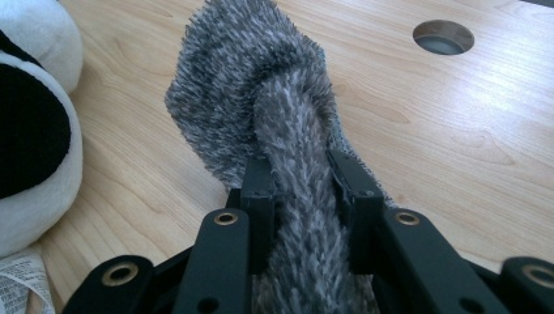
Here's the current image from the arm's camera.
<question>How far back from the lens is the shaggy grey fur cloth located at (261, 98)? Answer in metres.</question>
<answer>0.10 metres</answer>
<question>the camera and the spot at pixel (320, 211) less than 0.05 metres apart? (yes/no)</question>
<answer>no</answer>
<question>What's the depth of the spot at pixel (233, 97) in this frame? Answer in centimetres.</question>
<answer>11 centimetres</answer>
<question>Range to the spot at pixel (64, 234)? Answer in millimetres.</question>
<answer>180 millimetres</answer>
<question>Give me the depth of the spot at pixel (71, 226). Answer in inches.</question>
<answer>7 inches</answer>
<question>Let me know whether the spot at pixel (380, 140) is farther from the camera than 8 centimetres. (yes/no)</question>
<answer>yes</answer>
